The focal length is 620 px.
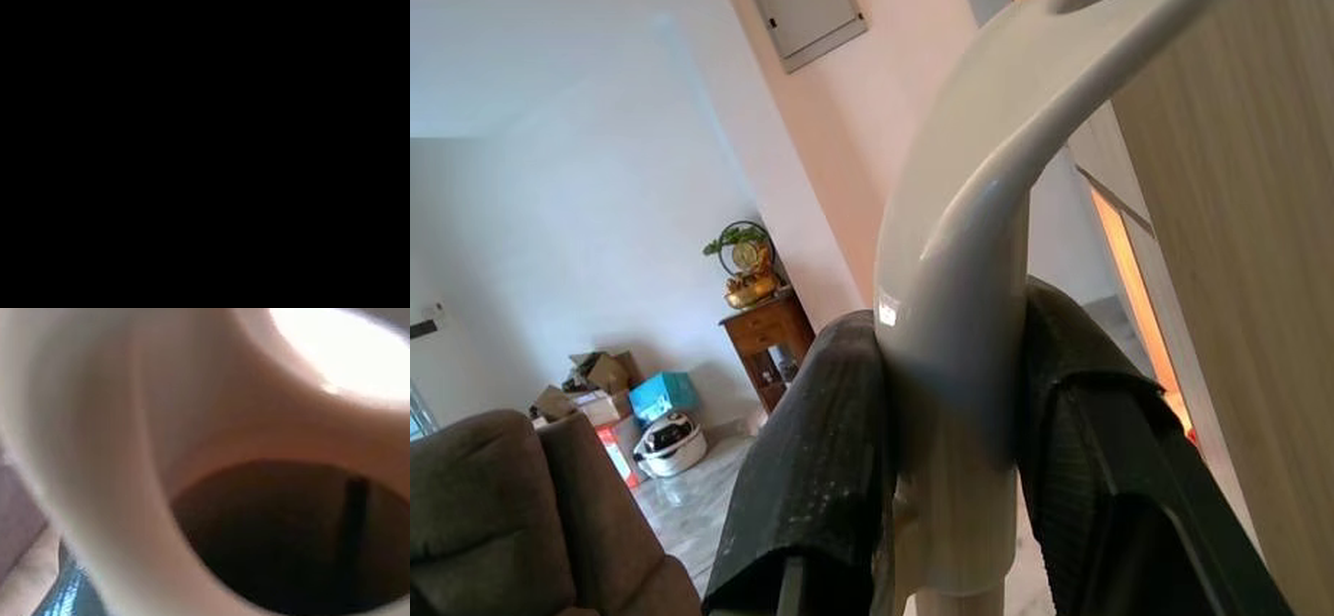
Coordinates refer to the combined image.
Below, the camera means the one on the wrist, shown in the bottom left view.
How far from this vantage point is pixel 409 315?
2.14 inches

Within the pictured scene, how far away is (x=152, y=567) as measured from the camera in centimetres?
4.9

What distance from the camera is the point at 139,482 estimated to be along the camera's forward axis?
5.2cm

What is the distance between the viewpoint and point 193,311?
0.058 metres

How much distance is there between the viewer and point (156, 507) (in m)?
0.052

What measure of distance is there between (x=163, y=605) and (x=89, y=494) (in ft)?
0.035

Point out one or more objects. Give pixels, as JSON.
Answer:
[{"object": "broom handle", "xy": [294, 420]}]

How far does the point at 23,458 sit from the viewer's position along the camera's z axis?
48mm

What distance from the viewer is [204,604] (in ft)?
0.156

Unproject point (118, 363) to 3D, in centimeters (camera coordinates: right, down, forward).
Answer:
(-0.7, -0.8, 5.0)

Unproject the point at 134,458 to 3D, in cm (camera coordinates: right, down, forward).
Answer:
(-0.6, 0.0, 5.2)

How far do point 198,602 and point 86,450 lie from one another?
15 millimetres

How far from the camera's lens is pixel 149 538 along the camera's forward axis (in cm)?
5.0
